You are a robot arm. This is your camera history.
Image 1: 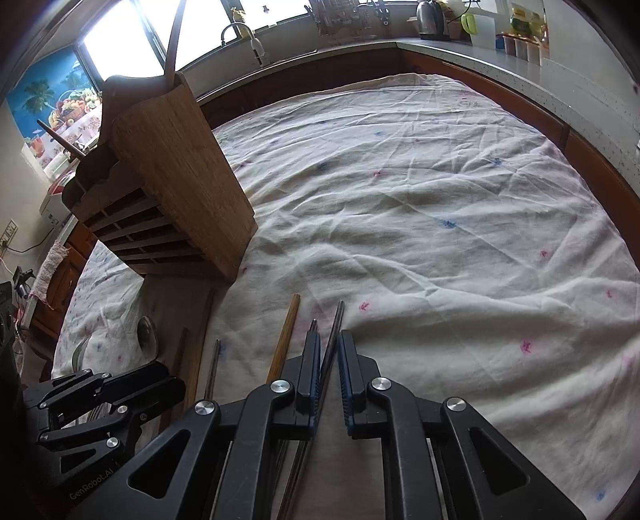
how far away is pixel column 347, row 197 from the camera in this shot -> Approximately 19 cm.
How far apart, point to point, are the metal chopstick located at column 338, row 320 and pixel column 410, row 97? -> About 35 cm, straight-line.
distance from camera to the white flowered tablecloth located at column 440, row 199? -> About 16 cm from the camera.
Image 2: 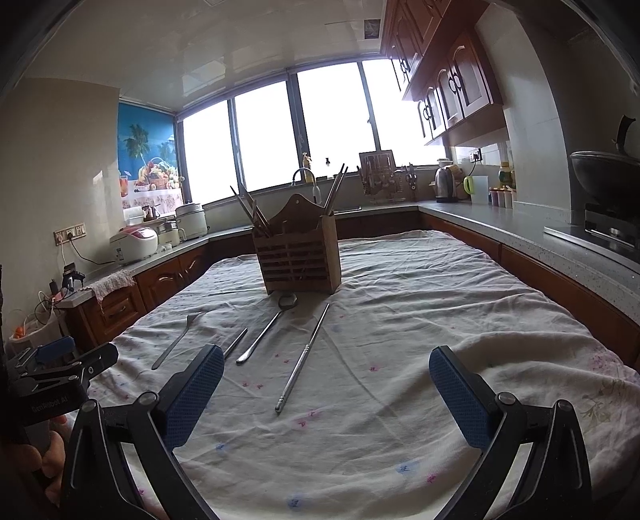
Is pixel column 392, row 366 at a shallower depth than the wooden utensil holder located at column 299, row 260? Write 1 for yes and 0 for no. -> 1
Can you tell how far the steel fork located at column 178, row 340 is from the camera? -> About 34 cm.
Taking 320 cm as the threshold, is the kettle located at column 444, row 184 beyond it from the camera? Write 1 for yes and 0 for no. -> 0
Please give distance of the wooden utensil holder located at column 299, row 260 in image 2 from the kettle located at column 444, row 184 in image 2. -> ~130 cm
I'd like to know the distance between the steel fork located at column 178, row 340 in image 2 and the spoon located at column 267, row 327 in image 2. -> I get 16 cm.
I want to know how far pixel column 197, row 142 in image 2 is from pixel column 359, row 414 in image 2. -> Best guess: 282 cm.
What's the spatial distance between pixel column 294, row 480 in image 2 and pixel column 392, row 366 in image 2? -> roughly 14 cm
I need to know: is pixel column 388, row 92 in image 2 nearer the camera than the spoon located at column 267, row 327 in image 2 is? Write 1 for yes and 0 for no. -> 0
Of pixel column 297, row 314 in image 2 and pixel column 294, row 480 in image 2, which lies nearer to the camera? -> It looks like pixel column 294, row 480 in image 2 is nearer.
